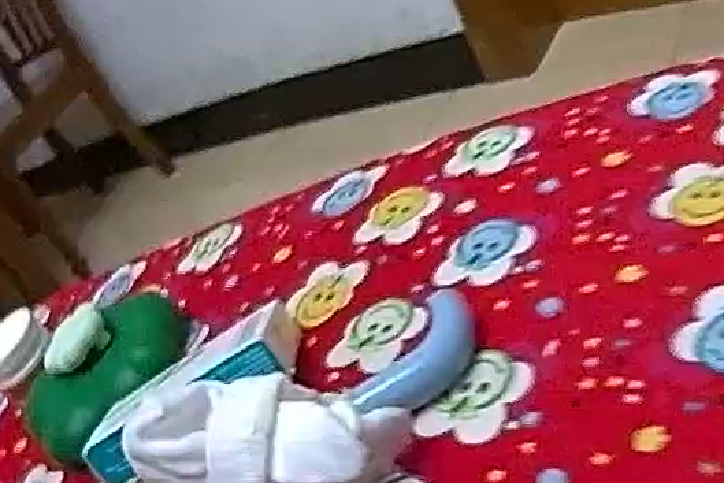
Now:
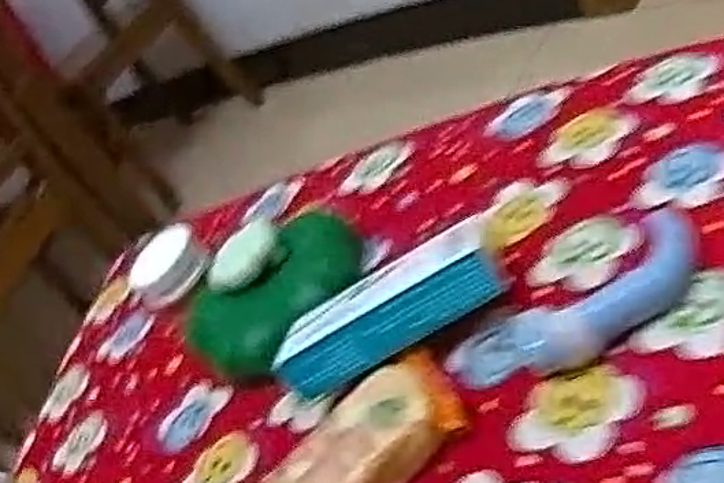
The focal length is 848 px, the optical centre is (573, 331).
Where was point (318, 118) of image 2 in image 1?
[223, 187]
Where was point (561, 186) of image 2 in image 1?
[366, 266]
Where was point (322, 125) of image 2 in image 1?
[227, 194]
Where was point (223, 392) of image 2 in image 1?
[56, 473]
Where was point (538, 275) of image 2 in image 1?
[334, 358]
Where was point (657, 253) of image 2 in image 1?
[431, 337]
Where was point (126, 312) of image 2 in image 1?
out of view
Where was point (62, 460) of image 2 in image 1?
out of view
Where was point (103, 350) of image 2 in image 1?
out of view
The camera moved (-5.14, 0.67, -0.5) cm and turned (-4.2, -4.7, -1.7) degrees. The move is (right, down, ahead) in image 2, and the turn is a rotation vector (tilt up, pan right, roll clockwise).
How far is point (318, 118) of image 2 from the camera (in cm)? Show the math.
In image 1: (223, 187)
Lens distortion: too large to triangulate
Depth ≈ 186.9 cm
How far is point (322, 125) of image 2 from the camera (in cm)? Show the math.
In image 1: (227, 194)
Lens distortion: too large to triangulate
Depth ≈ 184.0 cm
